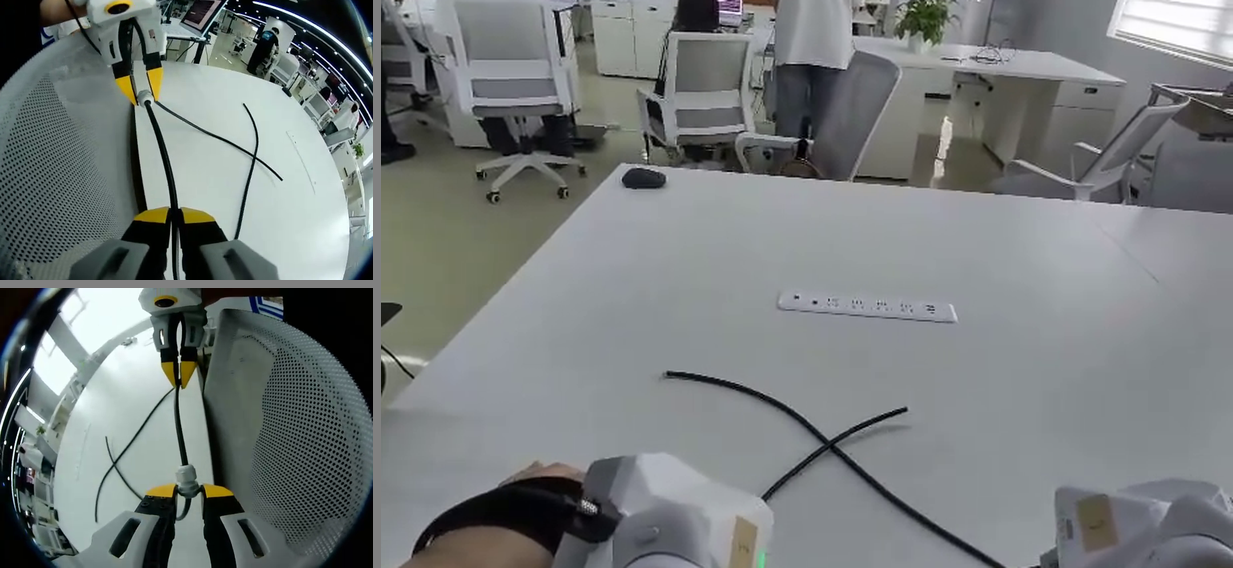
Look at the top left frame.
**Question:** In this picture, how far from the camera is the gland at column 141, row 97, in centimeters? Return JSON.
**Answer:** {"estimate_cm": 16.6}

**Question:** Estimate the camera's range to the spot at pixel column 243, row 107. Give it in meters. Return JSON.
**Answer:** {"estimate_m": 0.490}

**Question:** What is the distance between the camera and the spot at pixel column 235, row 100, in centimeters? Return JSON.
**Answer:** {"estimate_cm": 50.0}

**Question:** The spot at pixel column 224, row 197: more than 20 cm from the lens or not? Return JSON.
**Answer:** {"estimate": true}

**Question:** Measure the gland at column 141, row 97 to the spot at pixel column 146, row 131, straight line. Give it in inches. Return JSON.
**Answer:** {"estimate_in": 6.1}

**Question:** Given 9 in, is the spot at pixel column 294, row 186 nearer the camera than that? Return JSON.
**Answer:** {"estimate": false}

